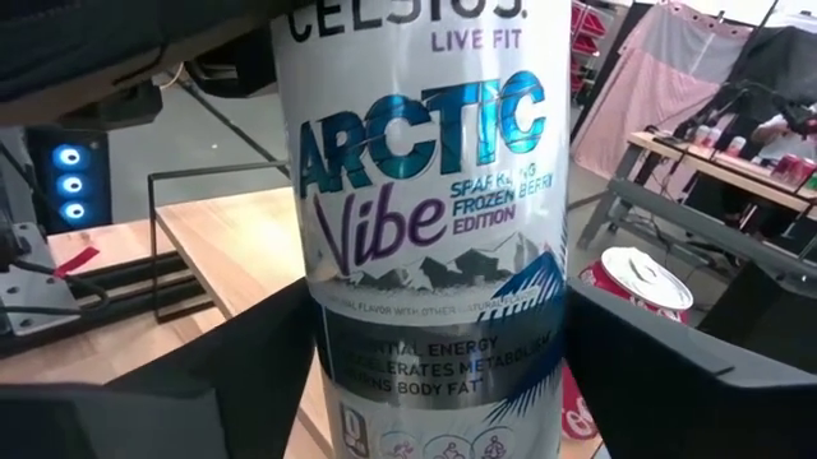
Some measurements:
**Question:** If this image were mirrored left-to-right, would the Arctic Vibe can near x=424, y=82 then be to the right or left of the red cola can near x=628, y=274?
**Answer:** Right

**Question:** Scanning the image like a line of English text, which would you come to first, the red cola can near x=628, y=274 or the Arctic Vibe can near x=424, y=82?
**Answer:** The Arctic Vibe can

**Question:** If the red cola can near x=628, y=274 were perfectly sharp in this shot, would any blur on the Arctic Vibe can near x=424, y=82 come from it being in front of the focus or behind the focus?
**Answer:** In front of the focus

